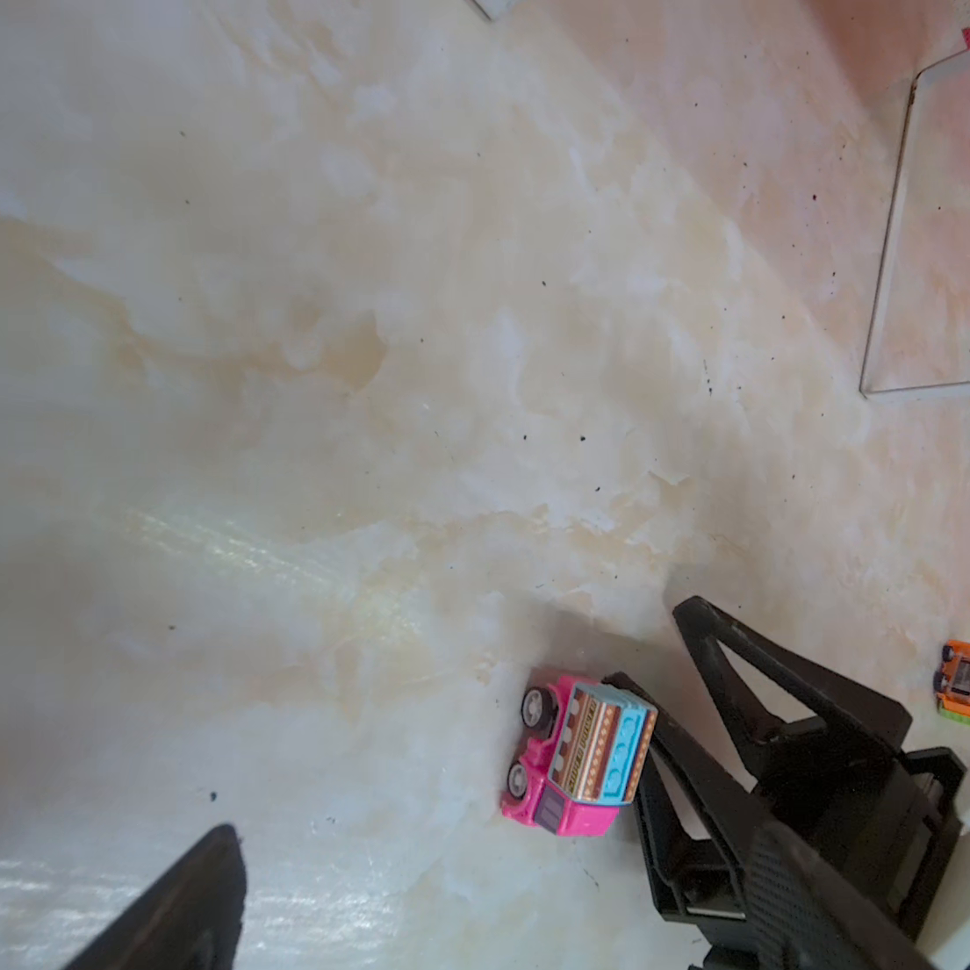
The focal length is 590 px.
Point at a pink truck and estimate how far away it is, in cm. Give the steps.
Pixel: (575, 773)
Edges: (523, 744), (640, 774)
Size in the image = √((640 - 523)² + (774 - 744)²) = 121 px
True size ≈ 4.0 cm
Distance = focal length × true size / size in the image = 590 × 4.0 / 121 = 19.5 cm
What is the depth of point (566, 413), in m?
0.205
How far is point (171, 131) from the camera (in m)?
0.132
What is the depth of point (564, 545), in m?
0.206
